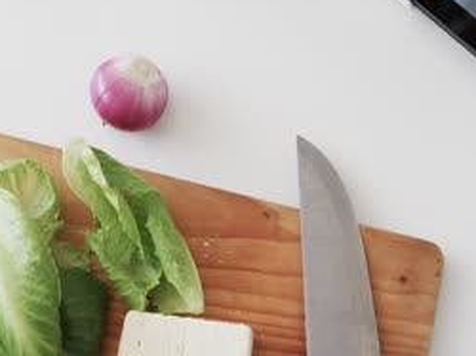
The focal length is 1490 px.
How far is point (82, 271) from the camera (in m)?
1.107
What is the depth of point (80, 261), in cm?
112.0
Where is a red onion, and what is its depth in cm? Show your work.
Location: (128, 92)
Edge pixels: (96, 71), (162, 113)
Apparent span = √((162 − 96)² + (113 − 71)²) = 78 px
Real span ≈ 6.1 cm
Distance = focal length × real span / apparent span = 1490 × 6.1 / 78 = 116.5 cm
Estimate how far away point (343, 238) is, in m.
1.119
